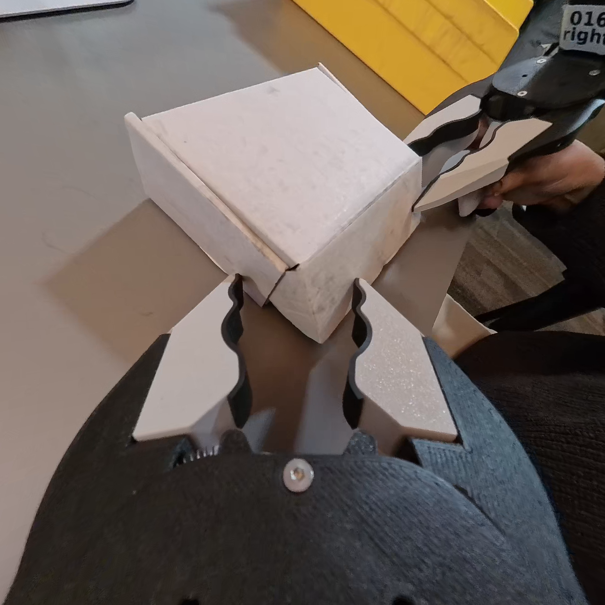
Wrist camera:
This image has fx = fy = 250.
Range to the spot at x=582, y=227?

Estimated at 28.7 cm.

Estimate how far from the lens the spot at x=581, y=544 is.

14.5 cm or so.

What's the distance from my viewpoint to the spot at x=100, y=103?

The camera is 17.8 cm from the spot at x=100, y=103.

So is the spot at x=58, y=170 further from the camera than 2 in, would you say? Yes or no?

Yes

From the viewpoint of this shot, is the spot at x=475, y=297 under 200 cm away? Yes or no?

Yes

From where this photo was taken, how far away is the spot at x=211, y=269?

Approximately 16.3 cm.

